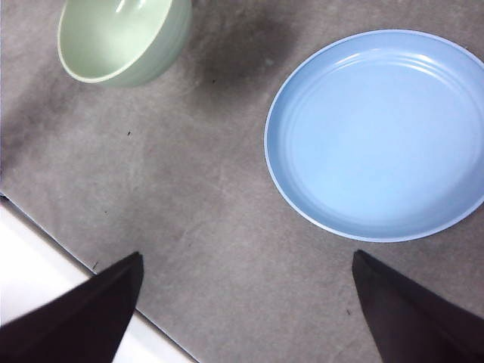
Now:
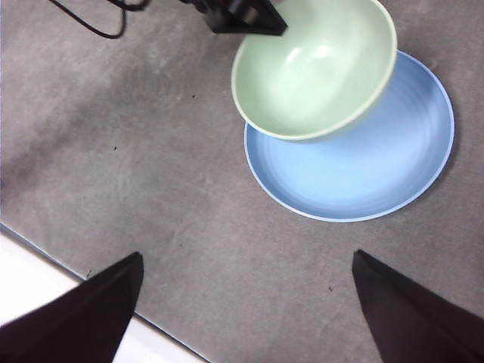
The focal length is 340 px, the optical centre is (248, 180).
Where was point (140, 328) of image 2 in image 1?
[143, 329]
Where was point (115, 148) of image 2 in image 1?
[128, 133]
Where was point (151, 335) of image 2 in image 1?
[154, 337]
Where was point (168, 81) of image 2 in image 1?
[187, 62]
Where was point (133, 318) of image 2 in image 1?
[135, 318]
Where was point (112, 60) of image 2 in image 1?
hidden
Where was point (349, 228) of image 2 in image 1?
[376, 245]
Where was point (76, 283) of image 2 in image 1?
[82, 274]
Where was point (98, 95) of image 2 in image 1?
hidden
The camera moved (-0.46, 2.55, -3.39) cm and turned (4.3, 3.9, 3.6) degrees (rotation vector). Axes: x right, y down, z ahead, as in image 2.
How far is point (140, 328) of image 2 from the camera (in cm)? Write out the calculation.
Same point in image 1: (143, 329)
Lens distortion: small
Without the rotation = (143, 329) rotated by (-4.3, -3.9, -3.6) degrees = (124, 372)
Disparity in y = 372 - 328 = 44 px
Pixels from centre = 372 - 180 = 192 px
Depth = (focal length · move down - pixels from centre · move ahead) / disparity = (340 · 2.55 - 192 · (-3.39)) / 44 = (867 - (-650.88)) / 44 = 1517.88 / 44 = 34.5 cm
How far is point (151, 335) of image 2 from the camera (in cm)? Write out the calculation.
Same point in image 1: (154, 337)
Lens distortion: small
Without the rotation = (154, 337) rotated by (-4.3, -3.9, -3.6) degrees = (136, 380)
Disparity in y = 380 - 335 = 45 px
Pixels from centre = 380 - 180 = 200 px
Depth = (focal length · move down - pixels from centre · move ahead) / disparity = (340 · 2.55 - 200 · (-3.39)) / 45 = (867 - (-678)) / 45 = 1545 / 45 = 34.3 cm
